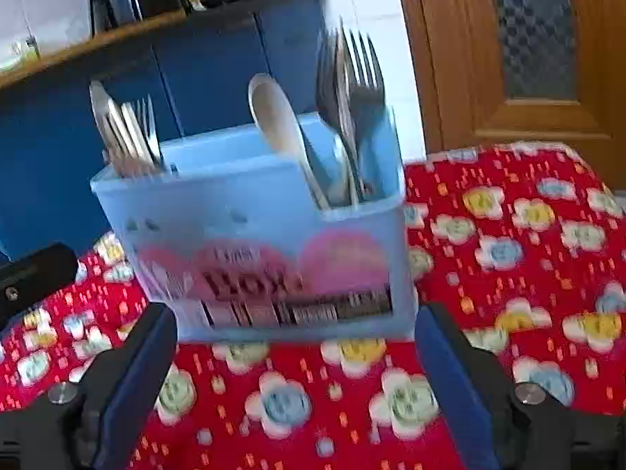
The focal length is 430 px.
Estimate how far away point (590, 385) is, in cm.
17.2
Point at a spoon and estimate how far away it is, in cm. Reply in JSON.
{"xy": [271, 109], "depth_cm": 25.6}
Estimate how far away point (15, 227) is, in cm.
59.0
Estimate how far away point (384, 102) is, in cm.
24.7
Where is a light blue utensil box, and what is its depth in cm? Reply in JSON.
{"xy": [228, 238], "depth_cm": 23.3}
